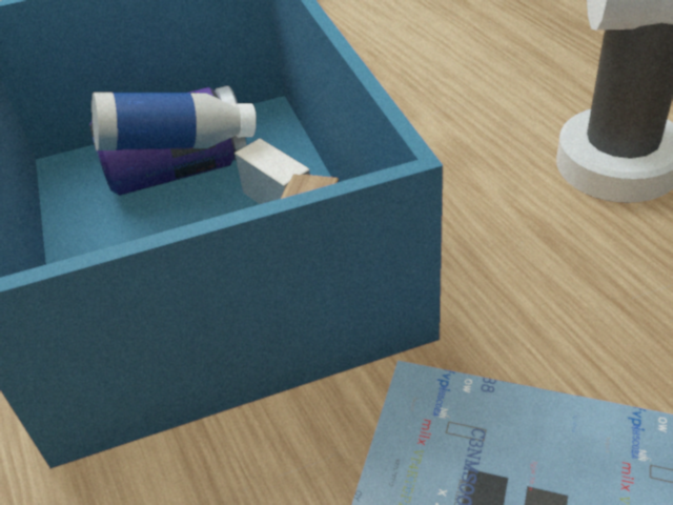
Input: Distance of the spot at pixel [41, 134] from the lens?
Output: about 79.7cm
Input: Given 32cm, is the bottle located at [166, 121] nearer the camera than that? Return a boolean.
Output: false
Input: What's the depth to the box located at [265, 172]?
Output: about 68.6cm
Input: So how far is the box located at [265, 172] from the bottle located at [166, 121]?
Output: about 9.6cm
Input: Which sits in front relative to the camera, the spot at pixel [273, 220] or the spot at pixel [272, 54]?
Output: the spot at pixel [273, 220]
